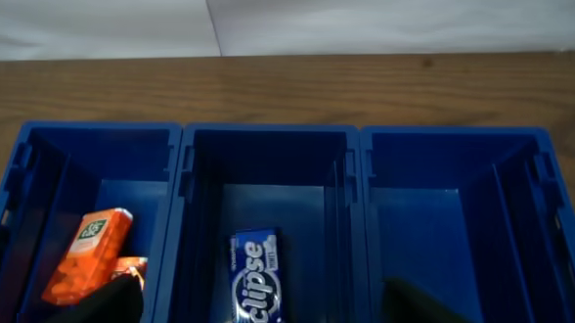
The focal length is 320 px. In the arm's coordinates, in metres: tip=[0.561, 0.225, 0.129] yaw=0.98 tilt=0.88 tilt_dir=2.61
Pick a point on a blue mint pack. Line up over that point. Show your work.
Blue mint pack: at (256, 290)
Spot straight below the gripper: (277, 293)
Error right in the image ≈ -0.012 m
Error up in the image ≈ 0.002 m
Image right, in the arm's axes = (cos(yaw), sin(yaw)) = (cos(0.98), sin(0.98)) = (0.557, 0.830)
Image up, in the arm's axes = (-sin(yaw), cos(yaw)) = (-0.830, 0.557)
Move = error right × image right + error up × image up = -0.012 × (0.557, 0.830) + 0.002 × (-0.830, 0.557) = (-0.008, -0.009) m
Target = tip + move = (0.561, 0.225) + (-0.008, -0.009) = (0.553, 0.216) m
Distance to move = √((-0.008)² + (-0.009)²) = 0.012 m
Lined up already (within 0.02 m)? 0.012 < 0.02, so yes
